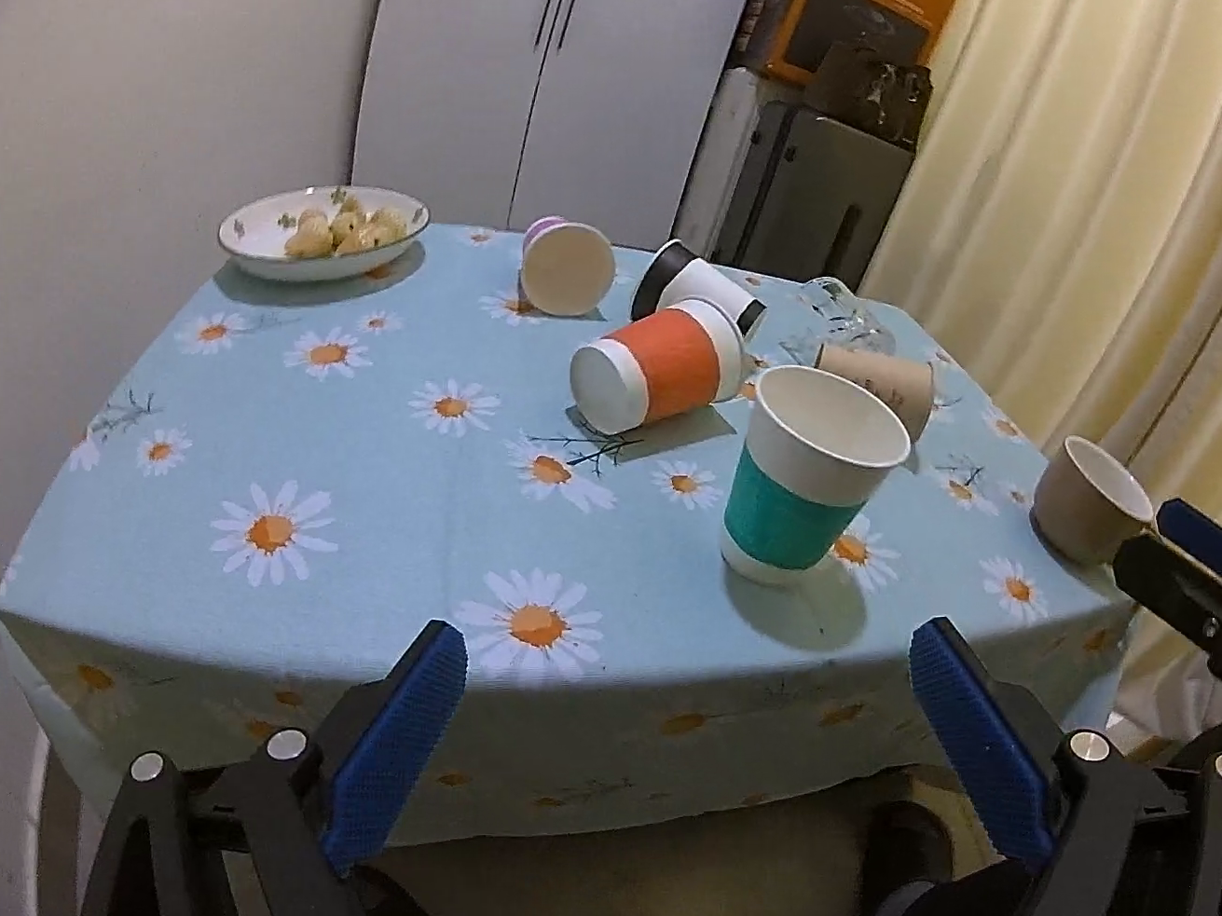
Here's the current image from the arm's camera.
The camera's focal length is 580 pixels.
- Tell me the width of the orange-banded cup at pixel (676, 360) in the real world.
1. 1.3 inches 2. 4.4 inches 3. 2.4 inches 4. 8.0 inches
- 3
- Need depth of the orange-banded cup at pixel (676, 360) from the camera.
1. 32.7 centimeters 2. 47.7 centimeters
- 1
